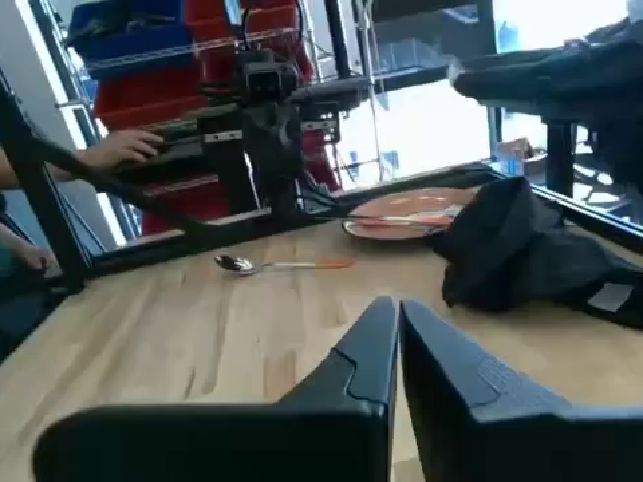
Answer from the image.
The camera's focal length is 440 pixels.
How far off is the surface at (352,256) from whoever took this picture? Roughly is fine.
Around 60cm.
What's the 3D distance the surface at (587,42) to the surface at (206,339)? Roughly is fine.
Estimated: 120cm.
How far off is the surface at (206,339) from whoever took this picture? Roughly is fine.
48cm.
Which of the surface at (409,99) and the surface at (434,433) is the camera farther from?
The surface at (409,99), it's more distant.
